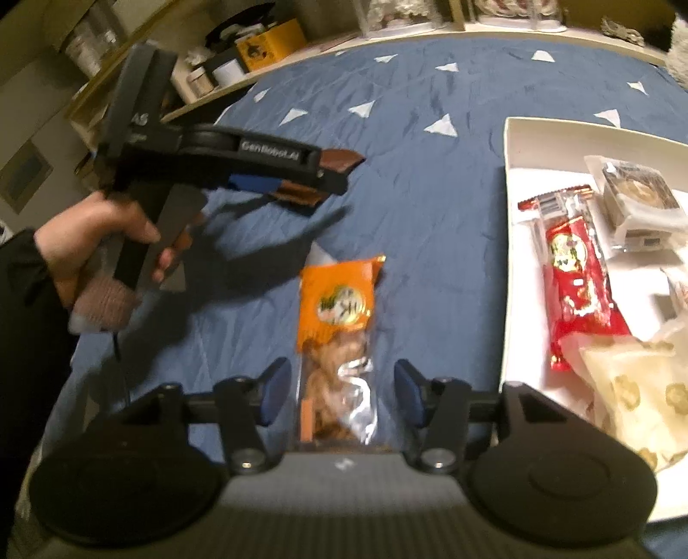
I need the actual distance from pixel (91, 136) to the orange packet at (338, 340), not the on-screen one.
Answer: 147.8 centimetres
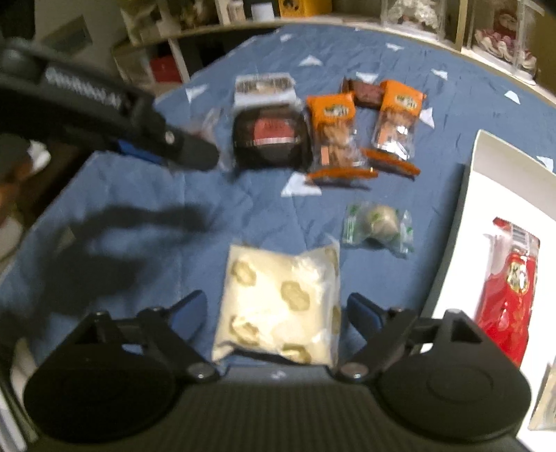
I need the actual distance from the quilt at (138, 194) to pixel (135, 307), not the on-screen one.
Answer: 12.3 centimetres
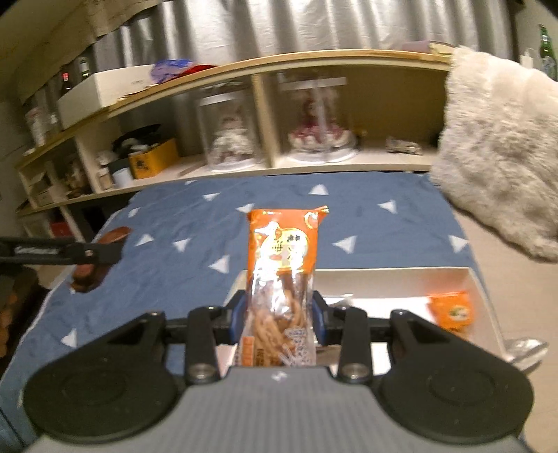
I need the actual distance from the small orange packet at (451, 310) to the white box at (384, 275), not the on-screen one.
Answer: 10.5 centimetres
